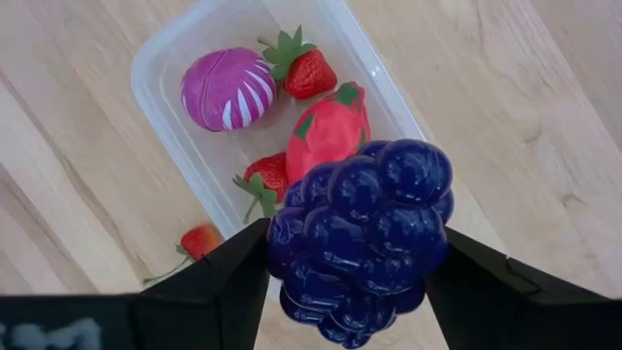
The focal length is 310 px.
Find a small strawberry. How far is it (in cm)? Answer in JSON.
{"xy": [296, 58], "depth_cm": 18.6}
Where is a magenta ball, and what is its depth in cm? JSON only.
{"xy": [227, 83], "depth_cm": 17.1}
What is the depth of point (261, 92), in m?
0.179
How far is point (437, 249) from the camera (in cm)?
7.4
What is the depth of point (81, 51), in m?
0.226
